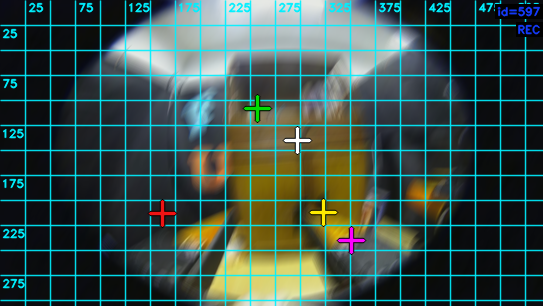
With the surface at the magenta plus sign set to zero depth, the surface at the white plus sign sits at 0.375 m.
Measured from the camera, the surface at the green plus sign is 0.802 m away.
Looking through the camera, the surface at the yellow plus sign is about 0.430 m away.
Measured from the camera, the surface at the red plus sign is 0.581 m away.
